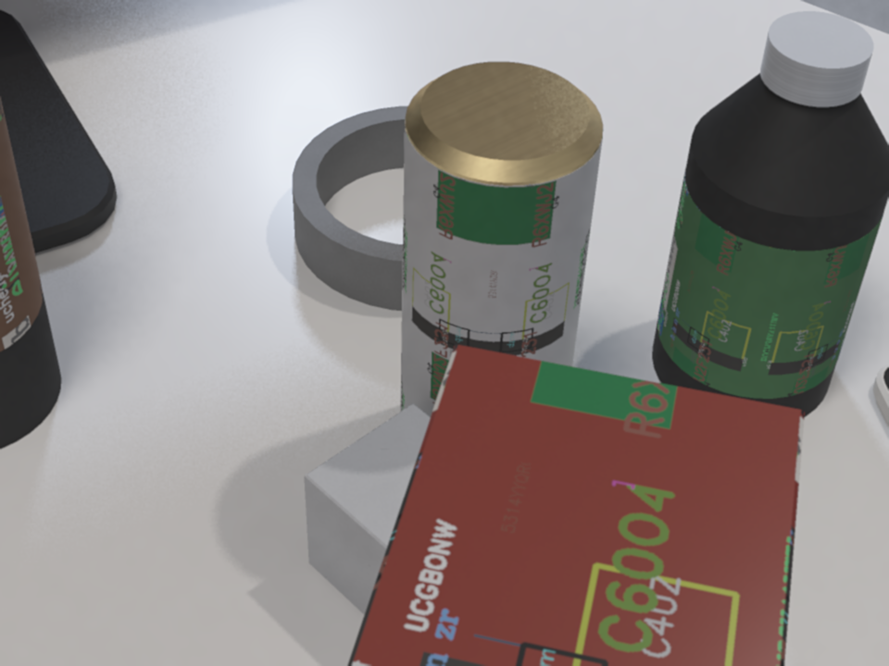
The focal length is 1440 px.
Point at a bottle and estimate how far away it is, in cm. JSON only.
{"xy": [776, 222], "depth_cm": 42.4}
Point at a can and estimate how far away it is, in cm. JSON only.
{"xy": [494, 218], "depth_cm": 37.5}
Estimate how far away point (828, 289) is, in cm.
44.4
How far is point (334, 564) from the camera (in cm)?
42.4
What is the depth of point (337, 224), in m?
0.52
